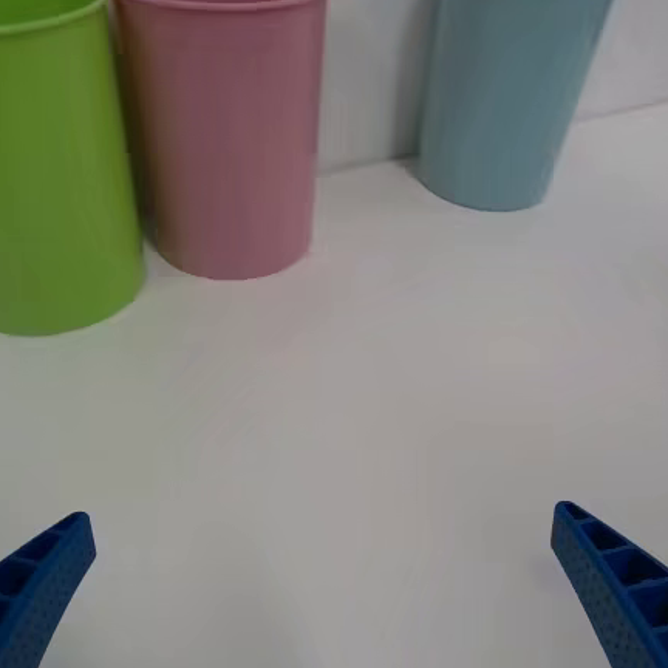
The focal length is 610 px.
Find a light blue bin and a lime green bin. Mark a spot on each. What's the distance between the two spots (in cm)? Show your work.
Light blue bin: at (518, 73), depth ≈ 55.2 cm
Lime green bin: at (36, 150), depth ≈ 38.3 cm
Gap in the image plane ≈ 38.1 cm
Depth gap = 55.2 - 38.3 = 16.9 cm
Total distance = √(gap in the image plane² + depth gap²) = √(38.1² + 16.9²) = 41.7 cm
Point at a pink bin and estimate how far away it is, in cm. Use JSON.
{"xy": [221, 113], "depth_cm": 43.6}
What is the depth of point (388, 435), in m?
0.413
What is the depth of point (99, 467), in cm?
38.6
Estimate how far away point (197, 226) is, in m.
0.512
